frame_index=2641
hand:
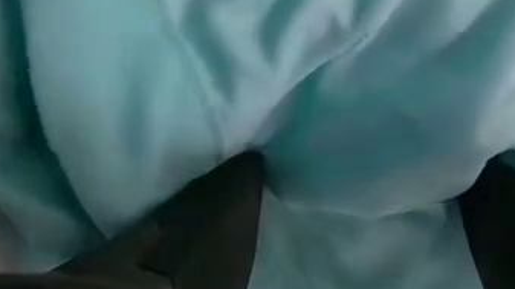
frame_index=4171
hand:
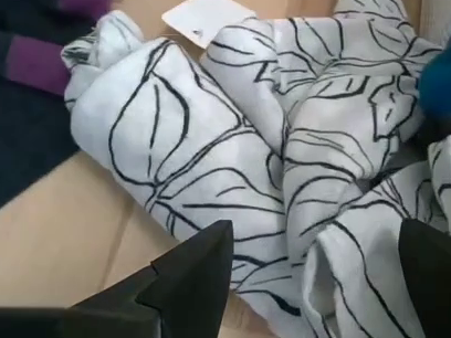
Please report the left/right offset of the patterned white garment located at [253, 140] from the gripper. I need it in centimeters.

left by 2.1 centimeters

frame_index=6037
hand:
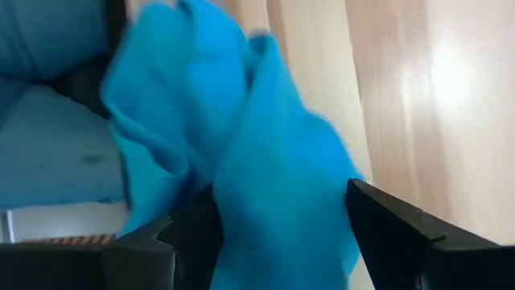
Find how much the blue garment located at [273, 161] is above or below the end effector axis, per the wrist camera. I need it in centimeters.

up by 1.7 centimeters

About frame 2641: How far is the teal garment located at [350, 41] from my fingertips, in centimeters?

~3.3 centimeters

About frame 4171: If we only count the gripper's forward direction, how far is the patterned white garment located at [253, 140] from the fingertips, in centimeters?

~4.0 centimeters

